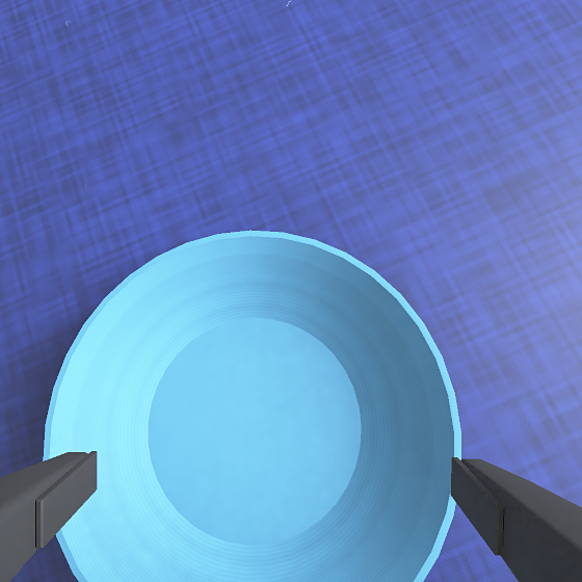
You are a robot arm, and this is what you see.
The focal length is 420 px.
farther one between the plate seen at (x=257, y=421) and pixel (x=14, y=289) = pixel (x=14, y=289)
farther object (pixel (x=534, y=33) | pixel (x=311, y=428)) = pixel (x=534, y=33)
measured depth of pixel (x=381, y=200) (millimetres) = 232
